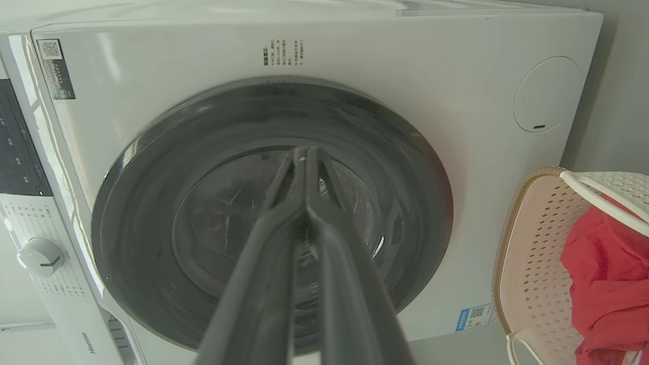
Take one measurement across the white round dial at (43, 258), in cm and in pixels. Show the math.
True size ≈ 5.8 cm
Edges: (26, 243), (55, 270)
Apparent size = √((55 - 26)² + (270 - 243)²) = 40 px
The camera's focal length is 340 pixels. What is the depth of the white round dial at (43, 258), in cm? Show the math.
Depth = focal length · true size / apparent size = 340 · 5.8 / 40 = 49.3 cm
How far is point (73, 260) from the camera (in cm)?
49.8
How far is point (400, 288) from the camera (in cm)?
53.2
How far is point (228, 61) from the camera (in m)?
0.389
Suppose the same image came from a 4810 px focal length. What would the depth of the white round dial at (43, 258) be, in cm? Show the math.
Depth = focal length · true size / apparent size = 4810 · 5.8 / 40 = 697.5 cm
